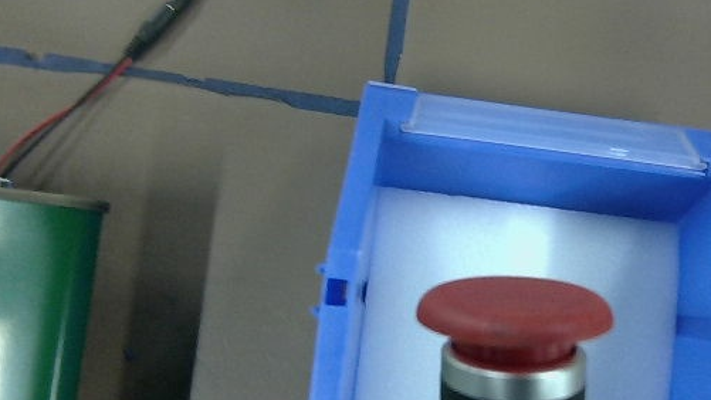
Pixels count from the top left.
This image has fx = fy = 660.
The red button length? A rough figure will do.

4 centimetres

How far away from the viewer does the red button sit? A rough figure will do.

13 centimetres

